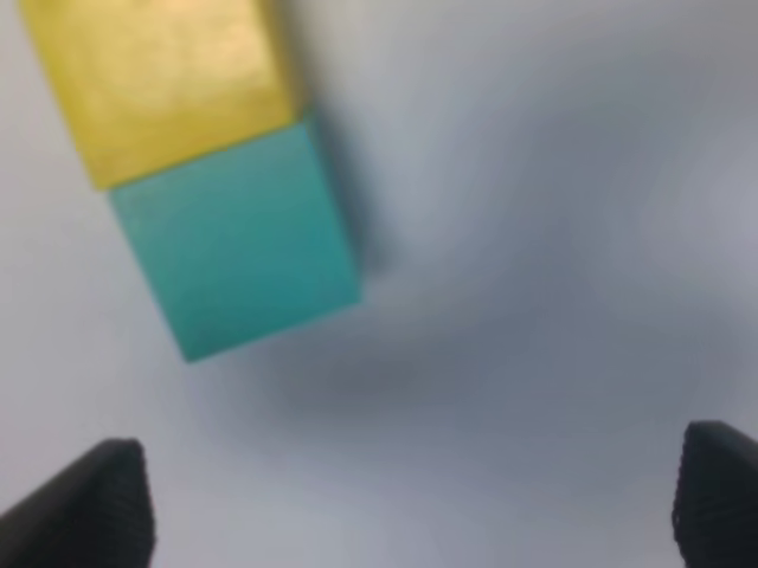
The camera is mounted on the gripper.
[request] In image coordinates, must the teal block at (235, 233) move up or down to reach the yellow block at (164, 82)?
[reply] Up.
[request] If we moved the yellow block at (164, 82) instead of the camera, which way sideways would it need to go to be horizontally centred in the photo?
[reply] Right.
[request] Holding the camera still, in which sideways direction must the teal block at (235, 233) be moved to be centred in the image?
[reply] Right.
